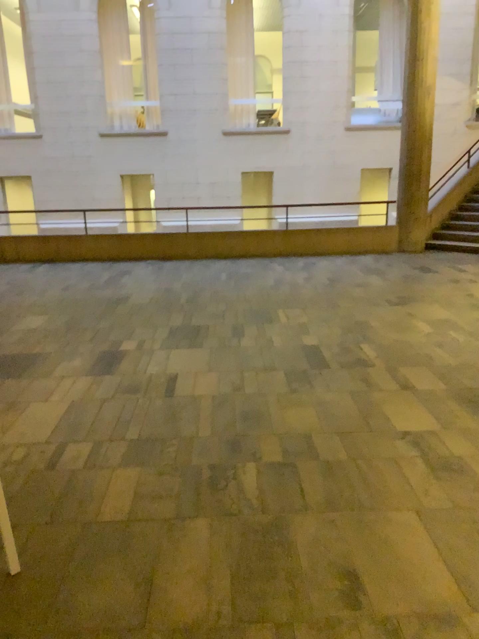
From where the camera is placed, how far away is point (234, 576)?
2.06 meters

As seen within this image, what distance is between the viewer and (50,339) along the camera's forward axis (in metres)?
4.80

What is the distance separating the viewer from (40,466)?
2.85 meters

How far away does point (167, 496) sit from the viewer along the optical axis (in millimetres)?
2572

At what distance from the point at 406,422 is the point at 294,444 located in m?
0.75

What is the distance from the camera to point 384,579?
2.03m

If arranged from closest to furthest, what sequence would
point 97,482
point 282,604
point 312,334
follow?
point 282,604, point 97,482, point 312,334

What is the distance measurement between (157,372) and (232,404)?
810 mm

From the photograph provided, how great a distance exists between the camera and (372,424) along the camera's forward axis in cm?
325

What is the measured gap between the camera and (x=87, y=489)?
2.64 meters

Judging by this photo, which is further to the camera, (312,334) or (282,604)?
(312,334)

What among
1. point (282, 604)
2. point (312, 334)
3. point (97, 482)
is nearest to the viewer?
point (282, 604)

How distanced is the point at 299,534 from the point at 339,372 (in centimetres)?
191

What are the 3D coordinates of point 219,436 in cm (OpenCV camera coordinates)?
(-11, 73, 315)

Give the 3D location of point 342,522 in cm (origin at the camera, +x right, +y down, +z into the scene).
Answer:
(46, 93, 237)

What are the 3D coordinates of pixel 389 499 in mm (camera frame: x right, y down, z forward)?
(712, 882, 2521)

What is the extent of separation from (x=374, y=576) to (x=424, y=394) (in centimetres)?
184

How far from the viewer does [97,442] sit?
10.2 ft

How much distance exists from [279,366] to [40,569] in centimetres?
243

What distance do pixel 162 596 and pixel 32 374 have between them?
2.58 m

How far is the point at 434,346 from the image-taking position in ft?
14.7
